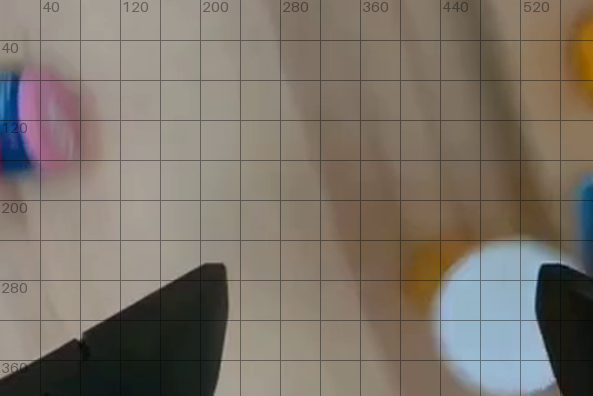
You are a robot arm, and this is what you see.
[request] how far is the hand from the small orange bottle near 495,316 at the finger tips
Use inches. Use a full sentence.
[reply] The small orange bottle near 495,316 lies roughly 2.8 inches from the fingertips.
